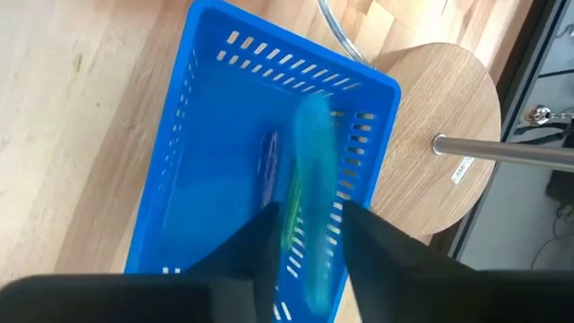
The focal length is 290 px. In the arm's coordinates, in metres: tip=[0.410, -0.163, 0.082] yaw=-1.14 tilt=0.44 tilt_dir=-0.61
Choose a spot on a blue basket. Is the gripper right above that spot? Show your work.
Blue basket: pixel (224, 179)
Spot straight below the gripper: (248, 173)
Gap right in the picture ≈ -0.016 m
Gap up in the picture ≈ -0.003 m
Picture right, in the arm's axes = (cos(yaw), sin(yaw)) = (cos(-1.14), sin(-1.14)) = (0.418, -0.909)
Picture up, in the arm's axes = (-sin(yaw), cos(yaw)) = (0.909, 0.418)
Move = gap right · picture right + gap up · picture up = -0.016 · (0.418, -0.909) + (-0.003) · (0.909, 0.418) = (-0.009, 0.013) m
Goal = tip + move = (0.410, -0.163) + (-0.009, 0.013) = (0.401, -0.150) m
Distance to move = √((-0.009)² + 0.013²) = 0.016 m
Lined up (within 0.02 m)? 0.016 < 0.02, so yes
